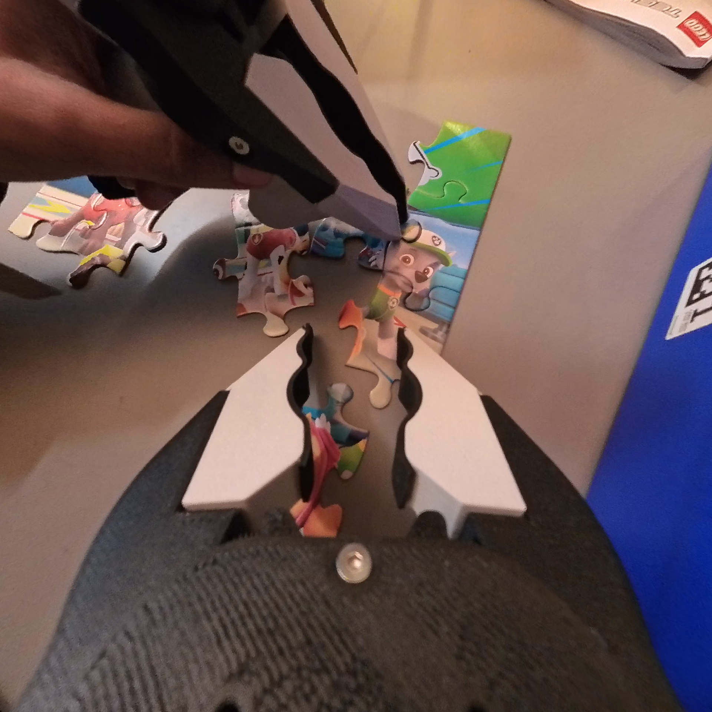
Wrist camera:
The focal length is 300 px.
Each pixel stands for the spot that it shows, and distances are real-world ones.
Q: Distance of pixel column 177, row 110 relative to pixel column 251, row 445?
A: 9 centimeters.
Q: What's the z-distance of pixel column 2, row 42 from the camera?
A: 8 centimeters.
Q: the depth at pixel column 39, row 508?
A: 14 centimeters.
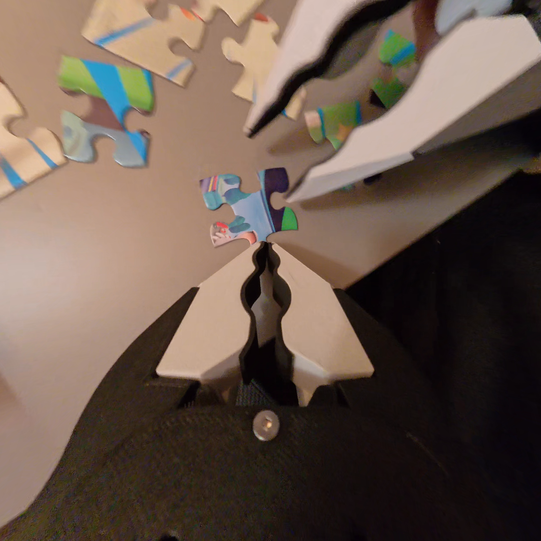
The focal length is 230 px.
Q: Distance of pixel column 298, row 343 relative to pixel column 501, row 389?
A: 15 centimeters.
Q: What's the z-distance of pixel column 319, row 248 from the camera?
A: 16 centimeters.
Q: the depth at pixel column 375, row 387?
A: 6 centimeters.
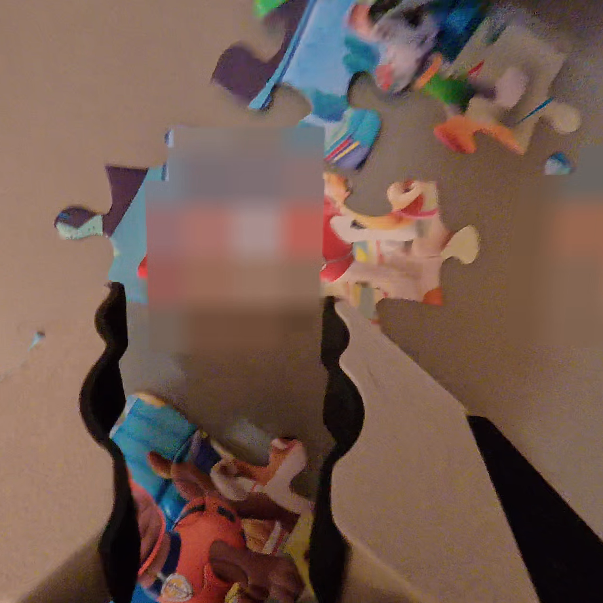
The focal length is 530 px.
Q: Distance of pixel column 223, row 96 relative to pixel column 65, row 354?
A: 12 centimeters.
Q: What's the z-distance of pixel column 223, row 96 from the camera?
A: 18 centimeters.
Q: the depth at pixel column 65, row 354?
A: 10 centimeters.
